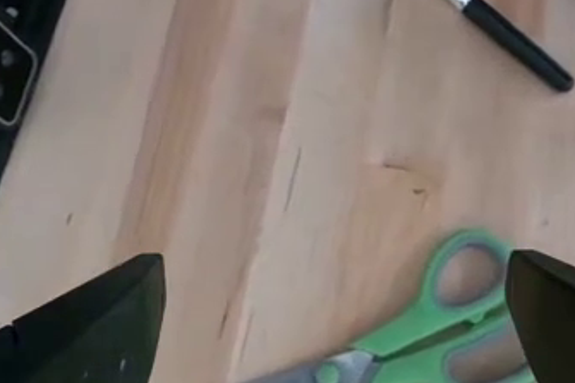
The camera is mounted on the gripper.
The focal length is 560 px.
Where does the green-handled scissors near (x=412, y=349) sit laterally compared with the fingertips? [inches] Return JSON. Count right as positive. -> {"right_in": 1.7}
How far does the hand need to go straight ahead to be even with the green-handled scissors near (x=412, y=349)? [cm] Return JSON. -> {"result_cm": 12.0}
